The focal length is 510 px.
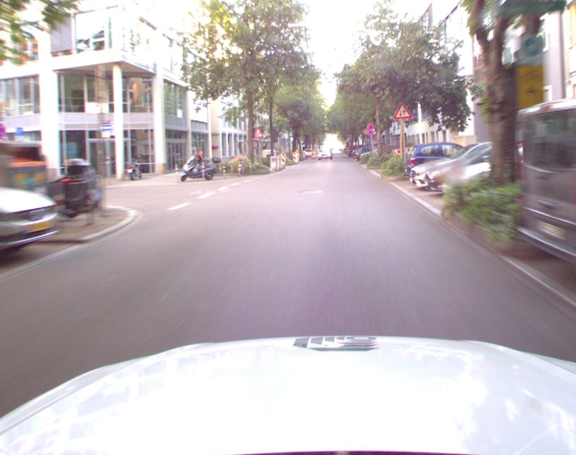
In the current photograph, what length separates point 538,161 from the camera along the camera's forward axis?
5400mm

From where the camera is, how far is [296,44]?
28.1 metres

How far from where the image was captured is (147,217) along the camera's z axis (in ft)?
40.6

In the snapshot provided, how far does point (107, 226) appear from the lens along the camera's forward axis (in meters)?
10.7

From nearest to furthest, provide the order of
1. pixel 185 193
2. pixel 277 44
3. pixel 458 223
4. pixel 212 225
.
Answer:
pixel 458 223, pixel 212 225, pixel 185 193, pixel 277 44

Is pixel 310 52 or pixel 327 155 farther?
pixel 327 155

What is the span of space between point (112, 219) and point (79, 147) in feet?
71.0

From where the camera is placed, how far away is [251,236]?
8.95 metres

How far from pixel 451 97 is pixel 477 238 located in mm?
15222

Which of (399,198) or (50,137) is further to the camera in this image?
(50,137)

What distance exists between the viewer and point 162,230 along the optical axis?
10.3m

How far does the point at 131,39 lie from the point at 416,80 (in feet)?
57.2

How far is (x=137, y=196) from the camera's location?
18490 mm

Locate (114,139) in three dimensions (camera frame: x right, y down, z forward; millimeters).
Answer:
(-10817, -5537, 32317)

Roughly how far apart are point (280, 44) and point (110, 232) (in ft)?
66.7

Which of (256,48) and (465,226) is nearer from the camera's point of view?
(465,226)

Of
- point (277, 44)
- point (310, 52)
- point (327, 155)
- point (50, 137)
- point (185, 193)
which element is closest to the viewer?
point (185, 193)

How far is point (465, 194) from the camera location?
9425mm

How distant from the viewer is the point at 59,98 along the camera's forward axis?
3060cm

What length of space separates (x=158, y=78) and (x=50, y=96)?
6.37 meters

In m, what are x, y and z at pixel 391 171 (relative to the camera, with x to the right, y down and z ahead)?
(4.50, -2.42, 21.39)

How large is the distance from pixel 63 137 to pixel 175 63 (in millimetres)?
9728

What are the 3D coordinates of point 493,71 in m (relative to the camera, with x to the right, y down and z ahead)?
(3.75, -2.79, 8.63)
